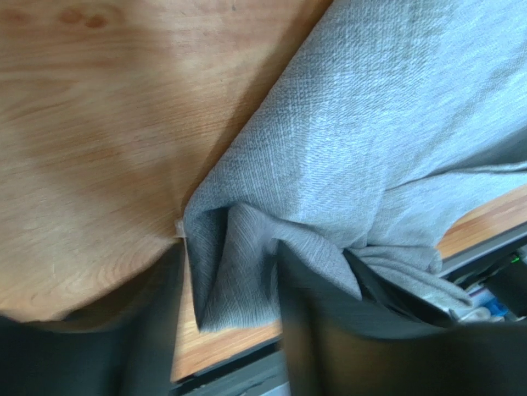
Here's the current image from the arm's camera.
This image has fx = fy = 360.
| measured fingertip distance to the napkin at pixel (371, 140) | 73 millimetres |
